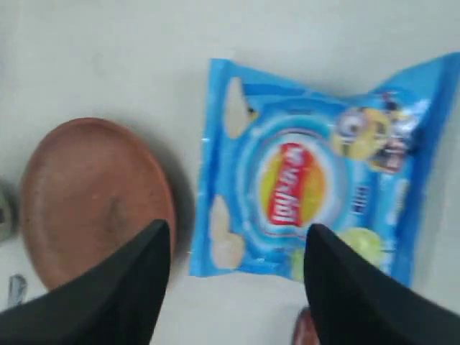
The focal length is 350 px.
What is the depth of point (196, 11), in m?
0.231
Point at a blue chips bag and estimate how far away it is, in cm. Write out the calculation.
Location: (315, 157)
Edge pixels: (203, 159), (429, 169)
Apparent span = √((429 − 203)² + (169 − 159)²) = 226 px
True span ≈ 11.3 cm
Depth = focal length × true span / apparent span = 350 × 11.3 / 226 = 17.5 cm
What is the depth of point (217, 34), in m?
0.226
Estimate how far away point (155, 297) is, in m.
0.103
